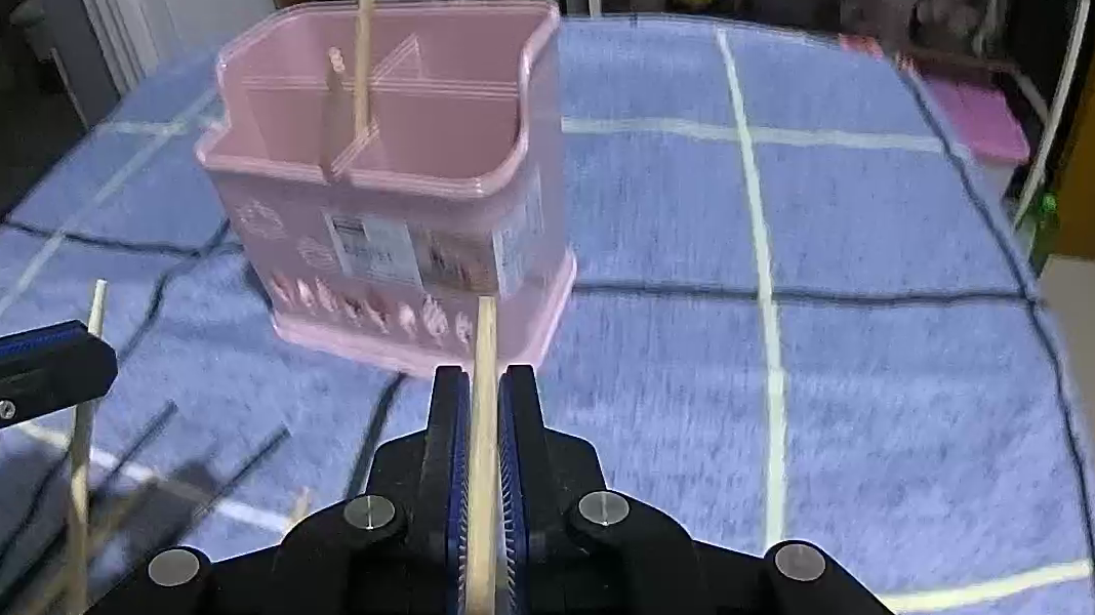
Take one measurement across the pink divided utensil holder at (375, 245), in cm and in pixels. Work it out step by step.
Real size ≈ 17.2 cm
Edges: (373, 10), (396, 368)
Size in the image = √((396 - 373)² + (368 - 10)²) = 359 px
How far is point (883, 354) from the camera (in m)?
0.247
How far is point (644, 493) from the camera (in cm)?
22.6
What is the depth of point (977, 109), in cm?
104.5
